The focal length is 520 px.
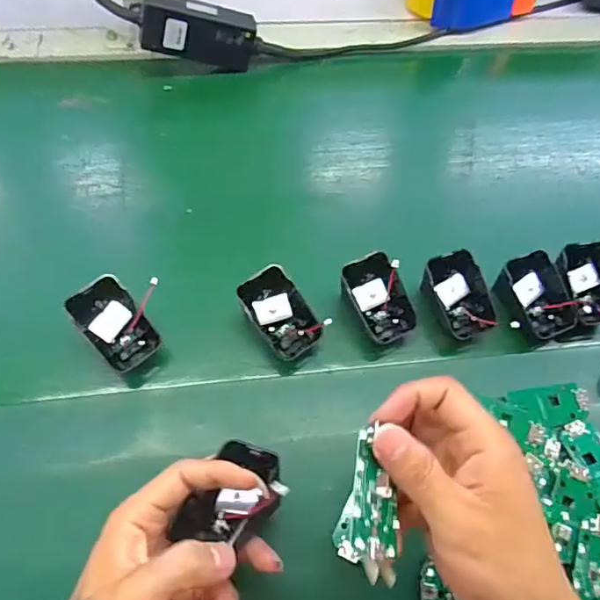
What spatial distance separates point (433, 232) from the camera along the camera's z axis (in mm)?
762

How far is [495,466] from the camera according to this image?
25.0 cm

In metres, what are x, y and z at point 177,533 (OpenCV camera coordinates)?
(-0.069, 0.132, 0.288)

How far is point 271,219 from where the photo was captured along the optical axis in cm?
79.5

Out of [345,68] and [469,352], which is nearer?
[469,352]

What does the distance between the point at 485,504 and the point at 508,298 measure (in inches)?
8.94

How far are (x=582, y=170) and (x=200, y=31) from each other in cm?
41.9

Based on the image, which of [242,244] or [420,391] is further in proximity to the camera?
[242,244]

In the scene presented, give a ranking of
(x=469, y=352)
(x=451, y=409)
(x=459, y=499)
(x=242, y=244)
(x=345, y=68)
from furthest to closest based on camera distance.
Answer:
(x=242, y=244)
(x=345, y=68)
(x=469, y=352)
(x=451, y=409)
(x=459, y=499)

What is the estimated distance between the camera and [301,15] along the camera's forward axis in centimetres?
65.7

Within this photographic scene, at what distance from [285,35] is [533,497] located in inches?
23.22

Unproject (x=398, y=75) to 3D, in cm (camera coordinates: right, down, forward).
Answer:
(13.5, -30.6, 71.5)

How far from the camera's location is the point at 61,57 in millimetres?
600

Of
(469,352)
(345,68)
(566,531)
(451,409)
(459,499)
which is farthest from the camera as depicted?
(345,68)

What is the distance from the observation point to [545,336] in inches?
16.14

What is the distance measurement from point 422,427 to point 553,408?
0.157m

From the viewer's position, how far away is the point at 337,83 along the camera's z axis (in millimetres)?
719

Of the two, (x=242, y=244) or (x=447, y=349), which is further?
(x=242, y=244)

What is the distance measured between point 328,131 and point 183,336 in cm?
38.0

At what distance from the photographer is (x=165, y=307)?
80.6cm

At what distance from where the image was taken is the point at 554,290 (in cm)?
42.6

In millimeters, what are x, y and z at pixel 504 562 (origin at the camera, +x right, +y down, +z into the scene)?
(95, 122, 233)

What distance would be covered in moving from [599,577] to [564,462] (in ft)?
0.241
